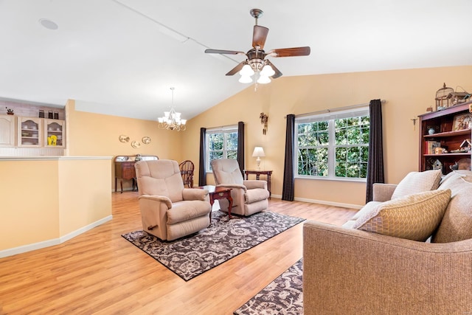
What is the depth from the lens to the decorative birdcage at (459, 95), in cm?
284.0
